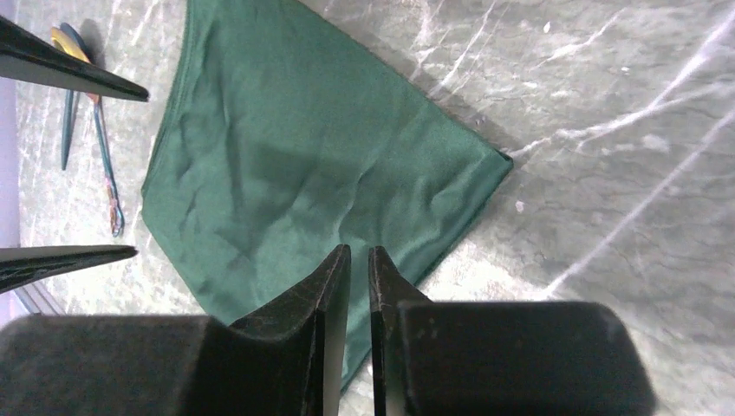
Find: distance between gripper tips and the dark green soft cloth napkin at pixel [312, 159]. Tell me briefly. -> The fingertips are 0.100 m from the dark green soft cloth napkin at pixel [312, 159].
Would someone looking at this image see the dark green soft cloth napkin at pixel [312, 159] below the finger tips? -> No.
